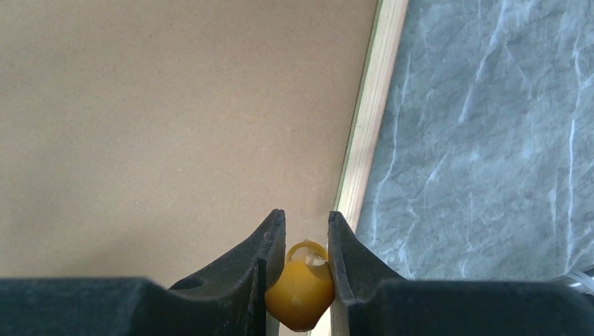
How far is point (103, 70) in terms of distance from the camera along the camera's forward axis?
0.234 m

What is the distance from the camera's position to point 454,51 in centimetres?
22.2

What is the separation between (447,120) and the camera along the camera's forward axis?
0.231 meters

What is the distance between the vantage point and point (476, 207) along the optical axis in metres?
0.241

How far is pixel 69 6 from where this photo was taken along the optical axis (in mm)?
230

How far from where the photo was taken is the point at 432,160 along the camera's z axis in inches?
9.32

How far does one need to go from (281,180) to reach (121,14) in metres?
0.145

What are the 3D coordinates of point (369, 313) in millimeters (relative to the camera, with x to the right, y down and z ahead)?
(7, 13, 31)

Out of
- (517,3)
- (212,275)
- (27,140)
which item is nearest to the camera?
(212,275)

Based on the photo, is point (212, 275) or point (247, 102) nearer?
point (212, 275)

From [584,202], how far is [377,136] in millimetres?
159

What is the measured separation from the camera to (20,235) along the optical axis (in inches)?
9.88

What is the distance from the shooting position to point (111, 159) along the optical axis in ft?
0.786

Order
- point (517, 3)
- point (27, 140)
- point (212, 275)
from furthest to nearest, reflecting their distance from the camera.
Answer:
point (27, 140) > point (517, 3) > point (212, 275)

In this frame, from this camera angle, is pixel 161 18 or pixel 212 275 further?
pixel 161 18

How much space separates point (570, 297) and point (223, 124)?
8.84 inches

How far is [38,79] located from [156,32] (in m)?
0.083

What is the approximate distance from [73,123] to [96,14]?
0.231 ft

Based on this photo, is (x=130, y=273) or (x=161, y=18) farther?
(x=130, y=273)

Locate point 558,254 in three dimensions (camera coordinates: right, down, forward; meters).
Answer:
(0.195, 0.065, 0.245)

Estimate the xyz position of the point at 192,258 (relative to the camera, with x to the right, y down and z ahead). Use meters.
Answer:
(-0.075, 0.065, 0.258)

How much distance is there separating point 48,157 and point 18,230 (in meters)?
0.058

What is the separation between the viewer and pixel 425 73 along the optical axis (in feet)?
0.742
